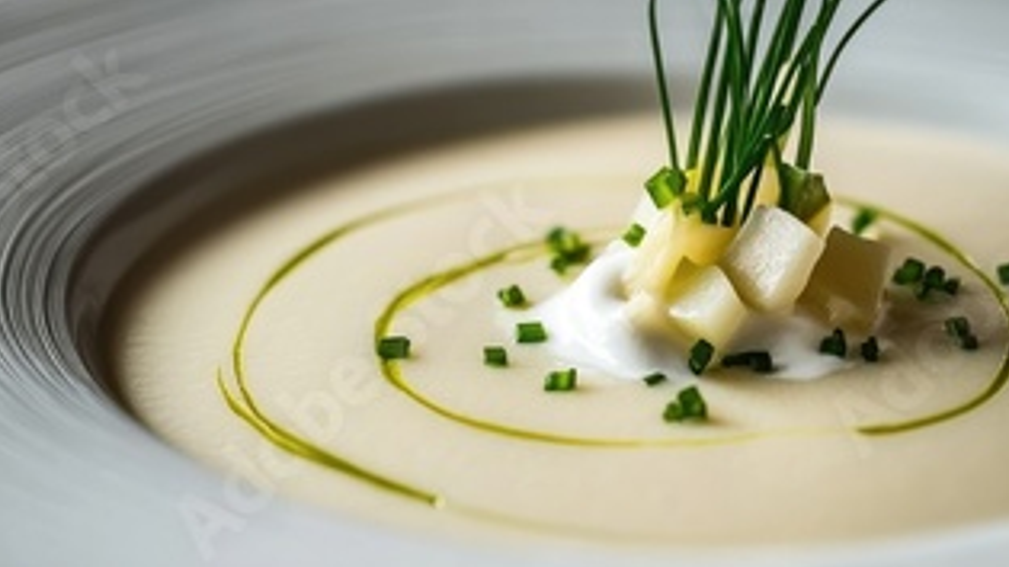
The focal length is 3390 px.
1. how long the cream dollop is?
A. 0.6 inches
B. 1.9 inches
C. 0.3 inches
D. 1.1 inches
B
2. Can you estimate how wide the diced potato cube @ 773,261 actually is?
0.5 inches
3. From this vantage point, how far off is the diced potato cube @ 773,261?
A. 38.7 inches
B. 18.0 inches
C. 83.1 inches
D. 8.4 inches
B
